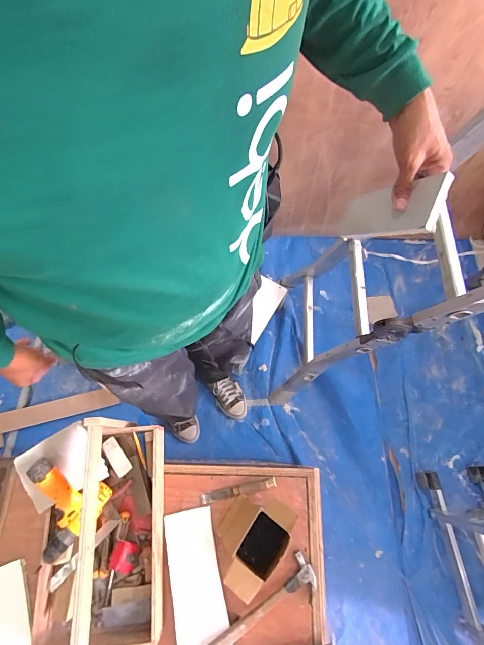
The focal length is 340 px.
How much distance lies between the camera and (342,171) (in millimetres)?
1248

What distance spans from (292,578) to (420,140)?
37.73 inches

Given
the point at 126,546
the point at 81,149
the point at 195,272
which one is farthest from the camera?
the point at 126,546

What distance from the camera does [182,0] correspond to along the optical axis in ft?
0.546

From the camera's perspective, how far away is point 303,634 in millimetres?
816

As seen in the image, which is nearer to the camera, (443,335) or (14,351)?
(14,351)

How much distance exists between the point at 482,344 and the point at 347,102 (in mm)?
1077

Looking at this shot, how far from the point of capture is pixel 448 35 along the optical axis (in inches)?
36.68

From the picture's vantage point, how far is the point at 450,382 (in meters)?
1.366

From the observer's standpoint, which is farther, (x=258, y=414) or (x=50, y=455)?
(x=258, y=414)

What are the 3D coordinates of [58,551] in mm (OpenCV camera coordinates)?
(-423, 528, 780)

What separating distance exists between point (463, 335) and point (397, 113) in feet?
4.171

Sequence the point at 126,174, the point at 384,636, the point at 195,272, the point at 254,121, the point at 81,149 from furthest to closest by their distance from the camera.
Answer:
the point at 384,636
the point at 195,272
the point at 254,121
the point at 126,174
the point at 81,149

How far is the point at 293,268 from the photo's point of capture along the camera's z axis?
1559 millimetres

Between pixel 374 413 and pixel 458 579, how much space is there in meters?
0.547

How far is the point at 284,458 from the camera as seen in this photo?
124.0 cm

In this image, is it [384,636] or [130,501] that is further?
[384,636]

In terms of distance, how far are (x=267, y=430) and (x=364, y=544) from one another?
0.483 meters

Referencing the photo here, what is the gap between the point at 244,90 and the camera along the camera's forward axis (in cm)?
22.4

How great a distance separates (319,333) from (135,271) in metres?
1.200

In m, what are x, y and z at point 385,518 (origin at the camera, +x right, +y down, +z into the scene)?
(0.490, 0.667, 1.150)

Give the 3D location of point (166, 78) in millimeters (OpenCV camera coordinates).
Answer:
(-42, -135, 187)

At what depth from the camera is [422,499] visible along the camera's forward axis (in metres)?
1.165
